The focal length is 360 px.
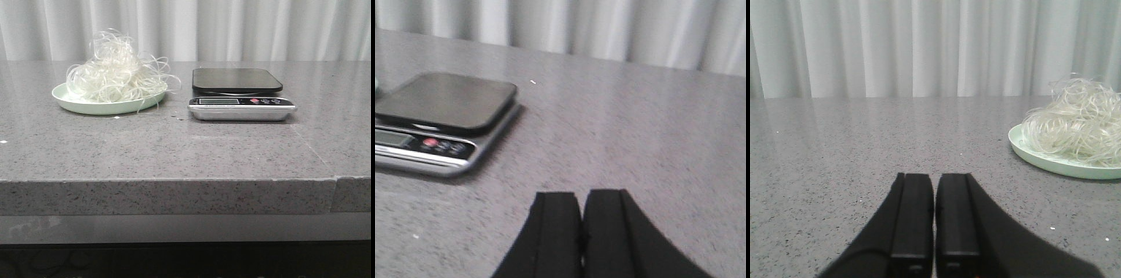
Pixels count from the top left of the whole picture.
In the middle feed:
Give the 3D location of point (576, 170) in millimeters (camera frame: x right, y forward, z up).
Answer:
(18, 393, -35)

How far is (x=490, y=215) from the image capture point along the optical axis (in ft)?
1.056

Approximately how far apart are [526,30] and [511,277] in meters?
0.788

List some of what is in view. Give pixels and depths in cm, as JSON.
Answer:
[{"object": "scale", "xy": [434, 121], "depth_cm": 38.9}]

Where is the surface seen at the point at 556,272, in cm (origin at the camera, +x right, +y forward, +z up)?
(-0.1, 7.8, -2.8)

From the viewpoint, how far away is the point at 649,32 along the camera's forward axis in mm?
767

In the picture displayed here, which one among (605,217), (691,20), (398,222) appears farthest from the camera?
(691,20)

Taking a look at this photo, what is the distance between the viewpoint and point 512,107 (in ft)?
1.534

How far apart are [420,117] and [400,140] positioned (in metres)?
0.033

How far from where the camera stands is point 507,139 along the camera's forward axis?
1.434 ft

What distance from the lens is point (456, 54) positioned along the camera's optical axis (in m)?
0.708

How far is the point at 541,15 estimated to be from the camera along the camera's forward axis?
0.791 metres

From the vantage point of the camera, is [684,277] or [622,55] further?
[622,55]

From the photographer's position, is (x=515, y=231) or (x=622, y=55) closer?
(x=515, y=231)

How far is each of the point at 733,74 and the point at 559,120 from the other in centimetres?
48.2

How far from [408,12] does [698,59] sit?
2.170 feet

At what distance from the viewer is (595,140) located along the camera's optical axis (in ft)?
1.498

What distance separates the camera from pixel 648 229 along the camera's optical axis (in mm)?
90
